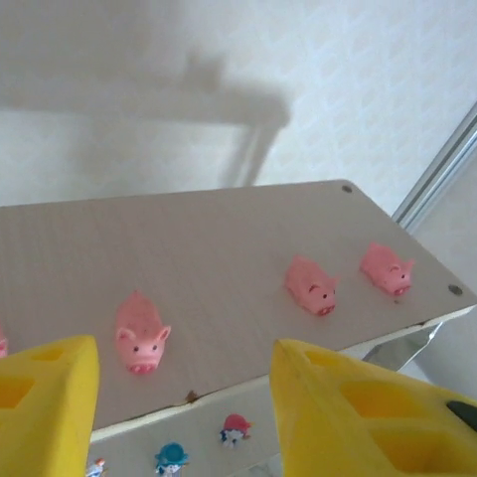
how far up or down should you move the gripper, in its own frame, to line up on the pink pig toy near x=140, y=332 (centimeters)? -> 9.1 cm down
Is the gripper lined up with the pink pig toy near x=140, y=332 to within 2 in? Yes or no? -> No
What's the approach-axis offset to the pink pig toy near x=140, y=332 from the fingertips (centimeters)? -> 10.5 cm
